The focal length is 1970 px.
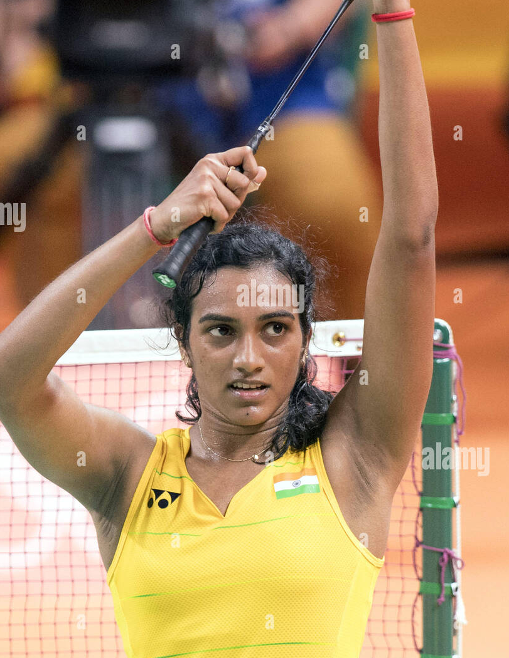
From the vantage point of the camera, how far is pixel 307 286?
4.12 m

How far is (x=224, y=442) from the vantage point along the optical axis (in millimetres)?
3866

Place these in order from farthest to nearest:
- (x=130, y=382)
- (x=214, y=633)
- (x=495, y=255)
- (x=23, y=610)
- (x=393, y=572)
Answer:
(x=495, y=255) > (x=393, y=572) > (x=23, y=610) > (x=130, y=382) > (x=214, y=633)

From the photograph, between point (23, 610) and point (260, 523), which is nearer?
point (260, 523)

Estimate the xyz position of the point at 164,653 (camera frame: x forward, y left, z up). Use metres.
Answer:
(3.55, 0.16, -0.59)

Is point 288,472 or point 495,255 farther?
point 495,255

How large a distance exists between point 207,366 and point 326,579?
50cm

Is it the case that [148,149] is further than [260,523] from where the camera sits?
Yes

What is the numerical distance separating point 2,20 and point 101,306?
401 inches

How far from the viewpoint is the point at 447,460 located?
5200mm

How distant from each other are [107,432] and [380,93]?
2.96 feet

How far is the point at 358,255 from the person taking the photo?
42.2 ft

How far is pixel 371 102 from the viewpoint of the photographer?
704 inches

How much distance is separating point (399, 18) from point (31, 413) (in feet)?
3.19

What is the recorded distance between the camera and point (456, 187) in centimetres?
1819

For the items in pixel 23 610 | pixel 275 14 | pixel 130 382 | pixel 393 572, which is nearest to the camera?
pixel 130 382

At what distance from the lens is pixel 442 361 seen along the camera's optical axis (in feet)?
17.1

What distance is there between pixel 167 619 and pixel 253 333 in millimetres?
560

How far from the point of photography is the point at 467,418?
1294 centimetres

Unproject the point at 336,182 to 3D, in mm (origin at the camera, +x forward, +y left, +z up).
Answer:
(14291, -592, 1064)

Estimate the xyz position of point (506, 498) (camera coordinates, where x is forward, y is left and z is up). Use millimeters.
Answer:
(10585, -1354, -913)

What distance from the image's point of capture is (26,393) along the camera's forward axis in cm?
354

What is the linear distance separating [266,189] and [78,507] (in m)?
7.43
